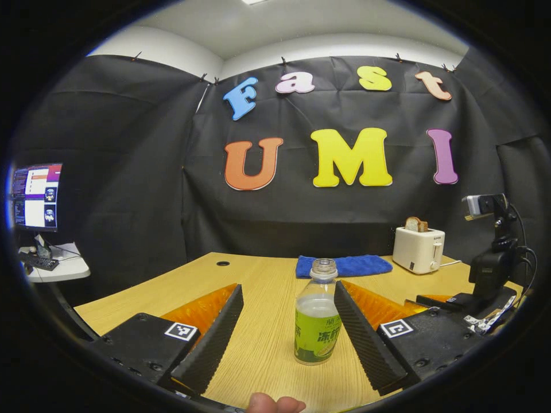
What depth does the camera see the spot at (x=419, y=203) at, in cm? Number only.
57.8
Has the spot at (x=370, y=193) got more than 40 centimeters of space between it and the camera? (Y/N)
Y
Camera distance of the spot at (x=257, y=94), in cm? Number only.
88.4
How far from the camera would you say the spot at (x=350, y=95) is, in cm? Number only.
68.2
Between the spot at (x=314, y=74) and the spot at (x=350, y=95), what's the distance, in cm? Number only.
29.3
How far off is the spot at (x=273, y=329) from whoever took this picture, in cm? Number only.
26.3
